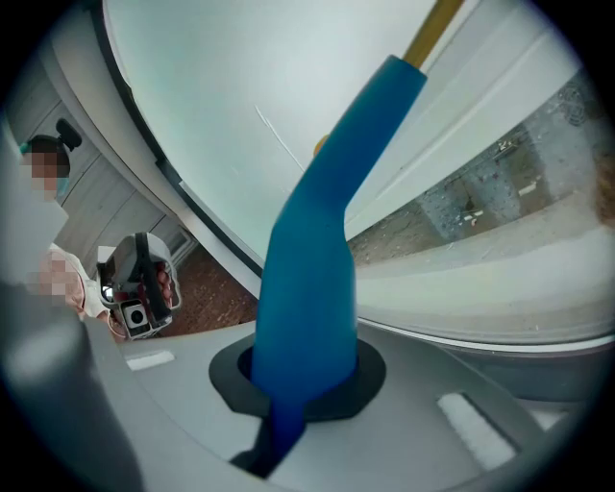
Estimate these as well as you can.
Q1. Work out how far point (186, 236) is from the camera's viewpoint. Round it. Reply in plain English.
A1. 2.3 m, roughly.

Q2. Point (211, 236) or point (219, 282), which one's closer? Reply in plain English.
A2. The closer one is point (211, 236).

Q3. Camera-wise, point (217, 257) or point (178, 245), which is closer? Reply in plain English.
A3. Point (217, 257) is closer to the camera.

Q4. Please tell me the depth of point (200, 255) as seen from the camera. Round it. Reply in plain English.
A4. I'd estimate 2.7 m.

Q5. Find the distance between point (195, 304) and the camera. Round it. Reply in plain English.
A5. Point (195, 304) sits about 2.4 m away.

